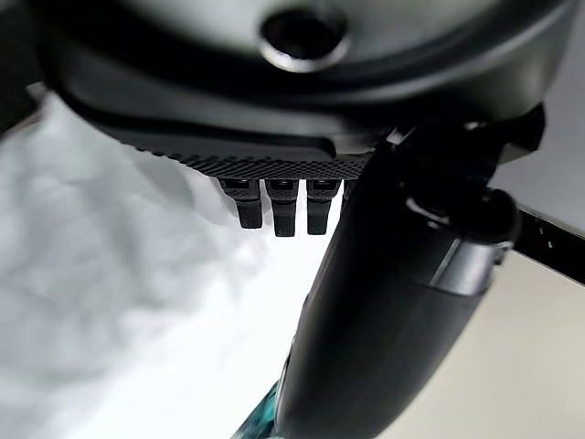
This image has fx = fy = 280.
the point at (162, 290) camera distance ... 0.186 meters.
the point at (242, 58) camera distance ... 0.045 meters.
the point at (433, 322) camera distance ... 0.053 meters.
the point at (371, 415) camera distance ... 0.067 meters.
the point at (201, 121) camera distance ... 0.055 meters.
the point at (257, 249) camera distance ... 0.223 meters.
